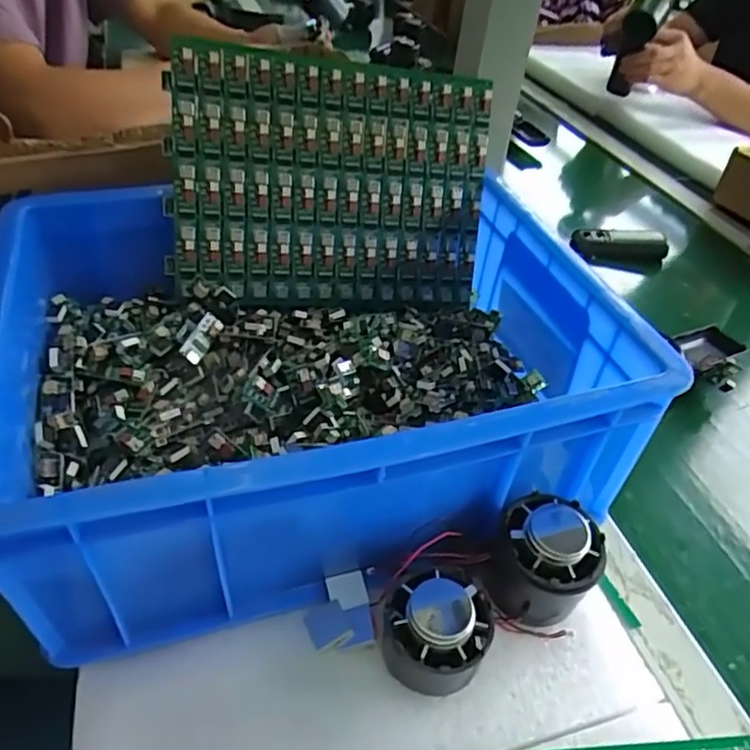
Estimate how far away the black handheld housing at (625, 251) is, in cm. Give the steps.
Edges: (569, 244), (669, 248)
Actual span ≈ 11.9 cm
Span in pixels = √((669 − 569)² + (248 − 244)²) = 100 px
Focal length ≈ 610 px
Distance = focal length × actual span ÷ span in pixels = 610 × 11.9 ÷ 100 = 72.6 cm
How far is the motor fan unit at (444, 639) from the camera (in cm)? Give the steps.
Edges: (437, 568), (437, 696)
Actual span ≈ 6.3 cm
Span in pixels = 696 − 568 = 128 px
Distance = focal length × actual span ÷ span in pixels = 610 × 6.3 ÷ 128 = 30.0 cm
